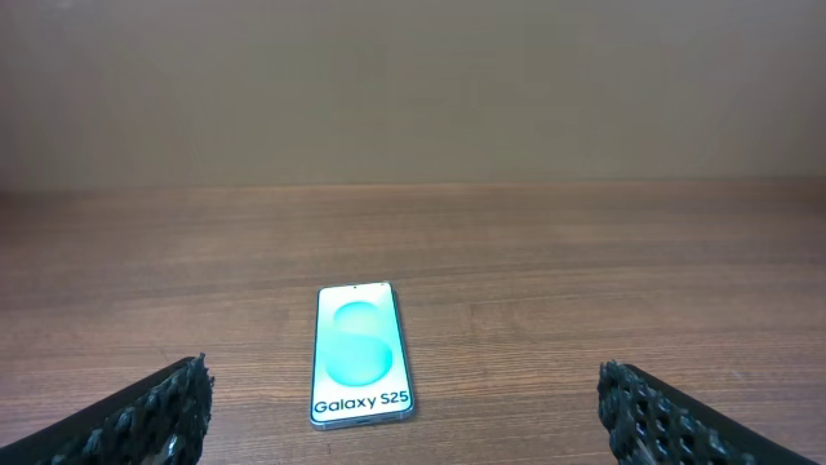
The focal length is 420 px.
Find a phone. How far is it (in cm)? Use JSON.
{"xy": [363, 393], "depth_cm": 28.8}
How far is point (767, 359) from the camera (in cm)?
32.9
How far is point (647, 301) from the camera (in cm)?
39.1
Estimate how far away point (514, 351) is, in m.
0.34
